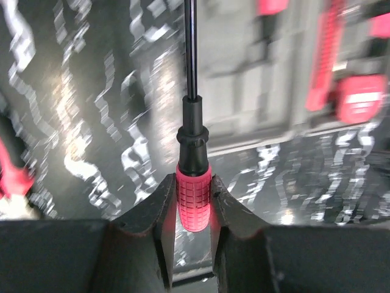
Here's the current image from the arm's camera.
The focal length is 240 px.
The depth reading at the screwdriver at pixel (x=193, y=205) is 13.8cm.
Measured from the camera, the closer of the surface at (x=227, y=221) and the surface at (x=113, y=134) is the surface at (x=227, y=221).
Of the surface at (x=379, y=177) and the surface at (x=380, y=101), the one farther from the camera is the surface at (x=379, y=177).
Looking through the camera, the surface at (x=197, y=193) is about 13.3cm away.
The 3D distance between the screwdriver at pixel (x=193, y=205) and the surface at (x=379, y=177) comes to 41.6cm.
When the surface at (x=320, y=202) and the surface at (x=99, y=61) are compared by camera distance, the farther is the surface at (x=320, y=202).
